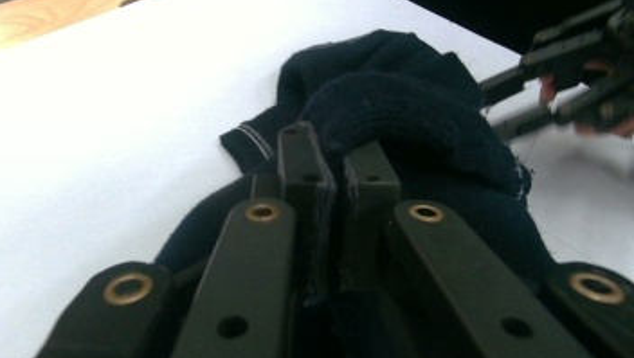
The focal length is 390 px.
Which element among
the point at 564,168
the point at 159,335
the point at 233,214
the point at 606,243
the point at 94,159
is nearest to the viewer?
the point at 159,335

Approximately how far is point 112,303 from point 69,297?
0.179 m

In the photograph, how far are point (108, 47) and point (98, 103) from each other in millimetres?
73

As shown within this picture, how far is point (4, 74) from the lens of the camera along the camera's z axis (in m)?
0.290

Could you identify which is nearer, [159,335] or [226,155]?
[159,335]

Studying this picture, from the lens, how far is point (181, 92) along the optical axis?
320 mm

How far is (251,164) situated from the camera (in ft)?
0.921

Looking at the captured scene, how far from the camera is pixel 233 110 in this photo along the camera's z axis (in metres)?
0.319

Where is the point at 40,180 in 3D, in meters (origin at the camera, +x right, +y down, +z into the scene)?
(-0.177, 0.001, 0.240)

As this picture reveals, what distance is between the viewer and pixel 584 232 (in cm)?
32.1

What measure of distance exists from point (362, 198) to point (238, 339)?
4.7 cm

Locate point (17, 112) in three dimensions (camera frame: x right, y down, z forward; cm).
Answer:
(-21.7, -4.8, 27.0)

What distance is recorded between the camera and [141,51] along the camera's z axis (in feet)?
1.119

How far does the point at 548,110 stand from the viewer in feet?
0.895

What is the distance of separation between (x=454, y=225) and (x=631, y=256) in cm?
32.8

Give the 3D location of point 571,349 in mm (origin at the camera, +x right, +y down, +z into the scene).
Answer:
(32, 22, 50)

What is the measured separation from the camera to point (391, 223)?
0.082 metres

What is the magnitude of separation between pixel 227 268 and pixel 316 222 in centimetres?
3.4

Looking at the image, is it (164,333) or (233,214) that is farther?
(233,214)

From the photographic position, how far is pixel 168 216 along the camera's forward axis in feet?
0.802

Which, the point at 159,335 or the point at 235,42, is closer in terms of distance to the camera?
the point at 159,335

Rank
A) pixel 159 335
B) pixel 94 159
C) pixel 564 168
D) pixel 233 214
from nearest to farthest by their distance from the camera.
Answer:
pixel 159 335
pixel 233 214
pixel 94 159
pixel 564 168

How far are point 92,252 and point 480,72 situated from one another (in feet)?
1.358
